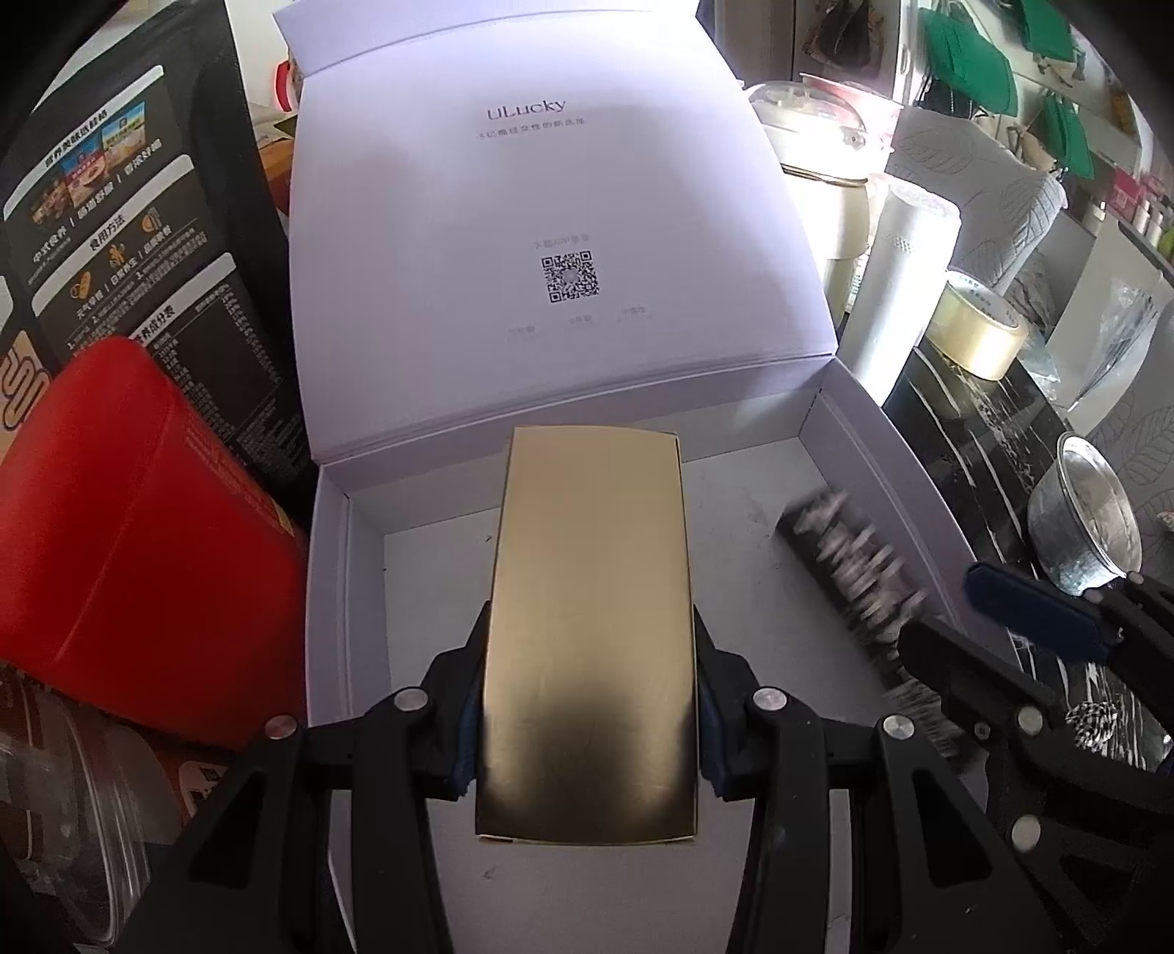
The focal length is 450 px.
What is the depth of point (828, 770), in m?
0.06
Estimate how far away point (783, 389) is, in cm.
18.0
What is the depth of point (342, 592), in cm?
14.3
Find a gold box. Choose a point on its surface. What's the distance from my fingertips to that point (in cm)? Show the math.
Where the fingertips would meet: at (584, 614), depth ≈ 13.1 cm
Gold box: at (588, 730), depth ≈ 8.0 cm
Forward = object depth - fingertip depth = 8.0 - 13.1 = -5.1 cm
Right of the fingertips ≈ 0.1 cm
Down from the fingertips ≈ 1.1 cm
Total distance = sqrt(forward^2 + right^2 + down^2) = sqrt((-5.1)^2 + 0.1^2 + 1.1^2) = 5.2 cm
